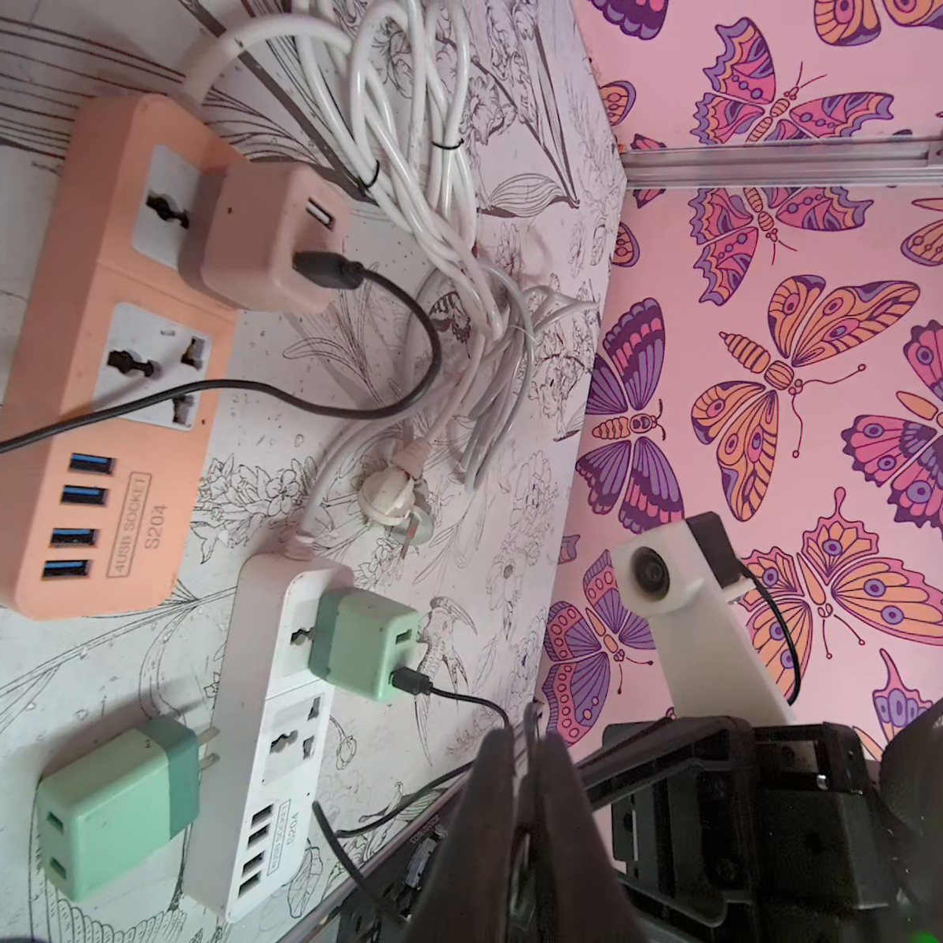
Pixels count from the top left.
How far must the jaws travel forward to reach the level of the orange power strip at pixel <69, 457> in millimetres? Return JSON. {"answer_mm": 83}
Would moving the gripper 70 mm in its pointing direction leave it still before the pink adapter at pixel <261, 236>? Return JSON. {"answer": true}
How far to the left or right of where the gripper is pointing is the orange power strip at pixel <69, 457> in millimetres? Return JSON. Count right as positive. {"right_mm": -141}
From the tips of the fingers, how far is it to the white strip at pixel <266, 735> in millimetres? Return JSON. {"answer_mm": 210}
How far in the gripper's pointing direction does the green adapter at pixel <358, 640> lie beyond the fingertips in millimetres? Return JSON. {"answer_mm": 129}
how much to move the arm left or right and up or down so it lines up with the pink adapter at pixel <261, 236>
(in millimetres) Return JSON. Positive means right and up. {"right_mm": -84, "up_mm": 72}
